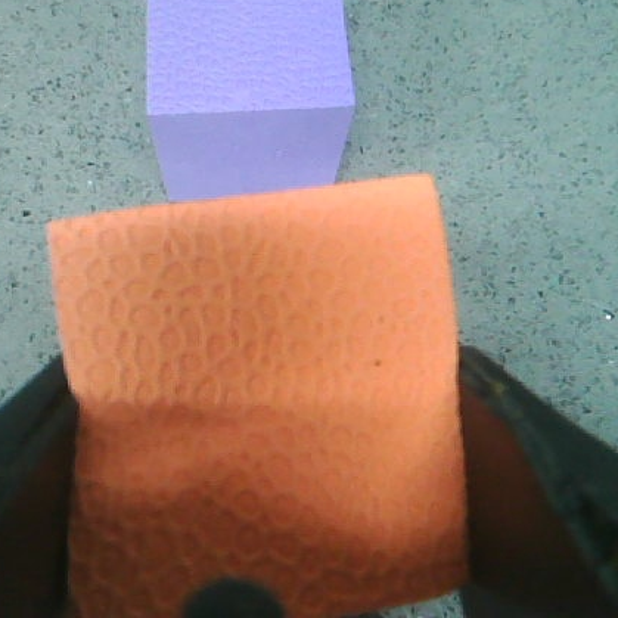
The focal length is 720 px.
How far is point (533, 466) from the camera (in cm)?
8.1
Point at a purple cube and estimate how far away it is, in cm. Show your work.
Position in the image: (250, 75)
Opposite edges: (148, 77), (349, 67)
Size in the image = √((349 − 148)² + (77 − 67)²) = 201 px
Actual size ≈ 5.9 cm
Depth = focal length × actual size / size in the image = 720 × 5.9 / 201 = 21.1 cm
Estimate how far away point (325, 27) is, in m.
0.218
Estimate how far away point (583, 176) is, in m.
0.267
